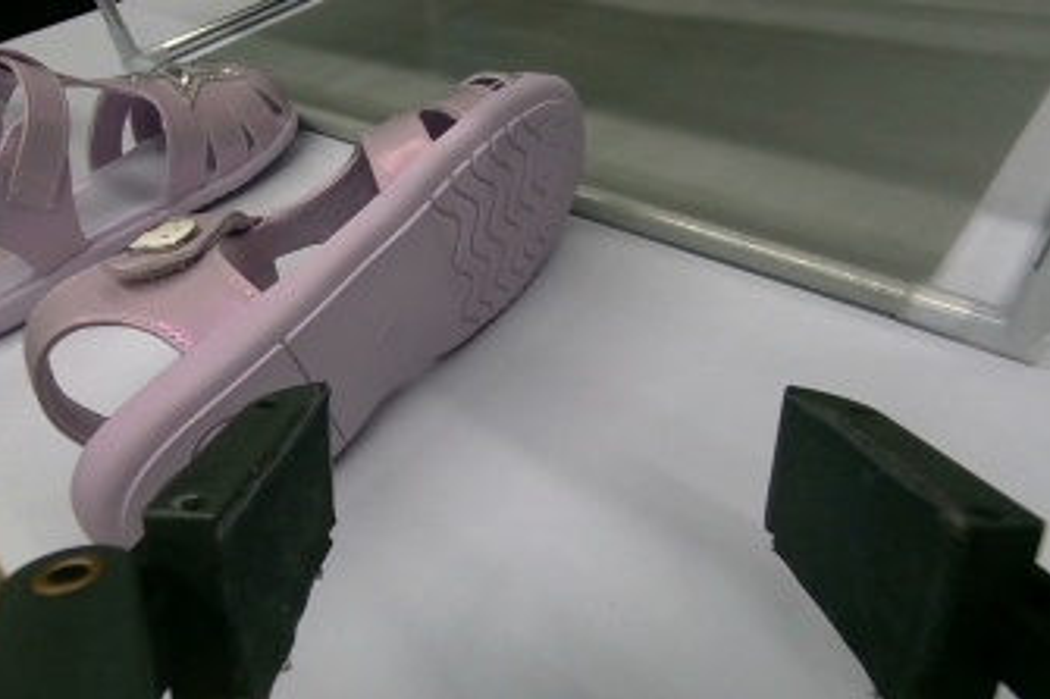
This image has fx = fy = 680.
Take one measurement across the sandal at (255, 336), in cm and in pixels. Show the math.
Actual size ≈ 16.1 cm
Opposite edges: (63, 429), (574, 183)
Size in pixels = √((574 - 63)² + (429 - 183)²) = 567 px
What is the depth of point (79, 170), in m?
0.34
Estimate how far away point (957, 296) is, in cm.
18.8
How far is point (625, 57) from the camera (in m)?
0.34
